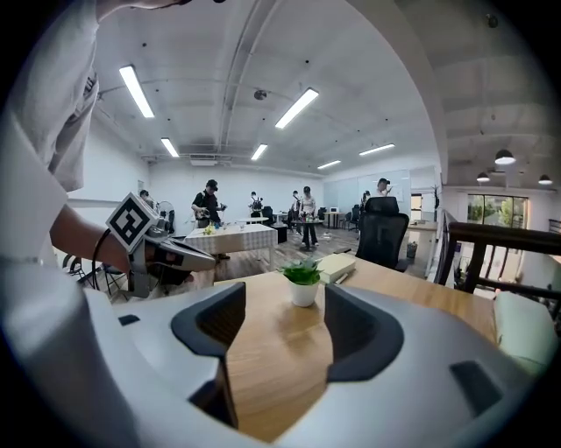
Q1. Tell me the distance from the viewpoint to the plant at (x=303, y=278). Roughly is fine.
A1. 37 cm

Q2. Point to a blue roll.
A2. No blue roll in this image

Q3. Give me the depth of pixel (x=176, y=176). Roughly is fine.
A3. 419 cm

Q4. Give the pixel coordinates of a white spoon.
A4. No white spoon in view

